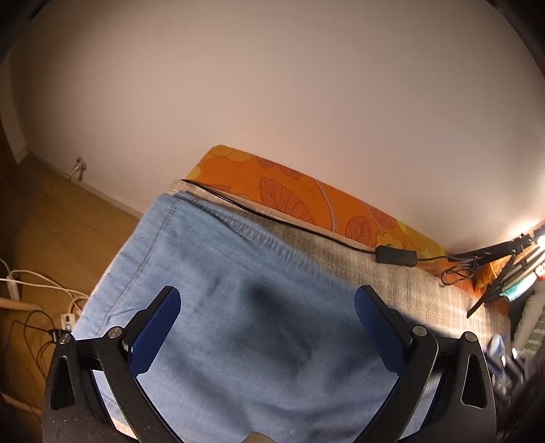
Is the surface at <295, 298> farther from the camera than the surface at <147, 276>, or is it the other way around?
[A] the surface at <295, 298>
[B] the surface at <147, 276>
A
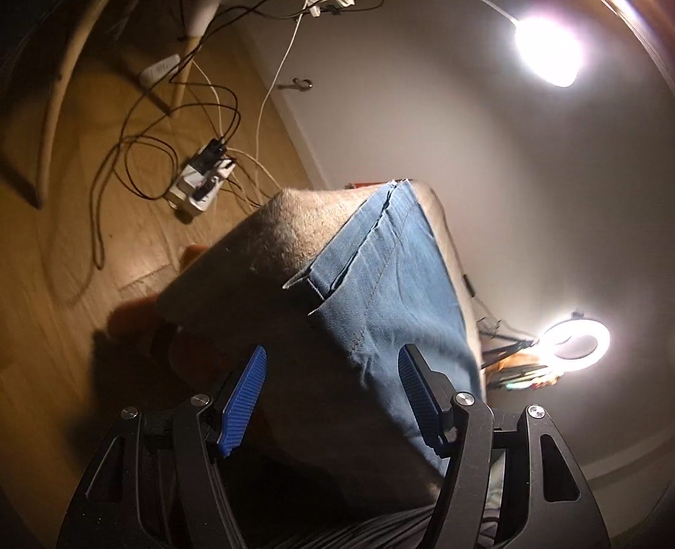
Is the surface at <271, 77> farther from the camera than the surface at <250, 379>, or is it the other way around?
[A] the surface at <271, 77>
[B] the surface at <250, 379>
A
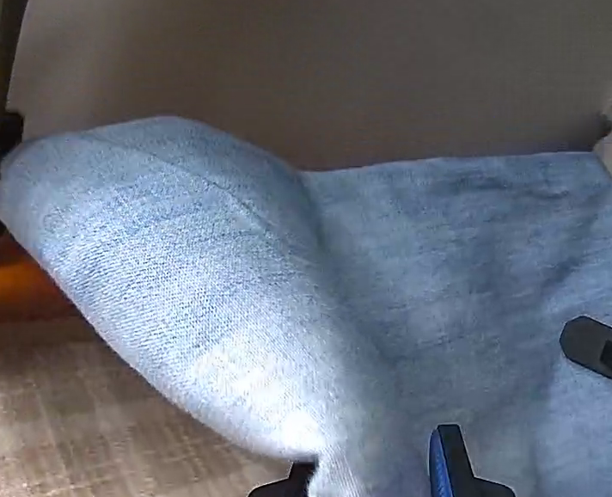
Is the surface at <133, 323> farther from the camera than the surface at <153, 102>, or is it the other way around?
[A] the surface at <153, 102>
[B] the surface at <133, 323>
A
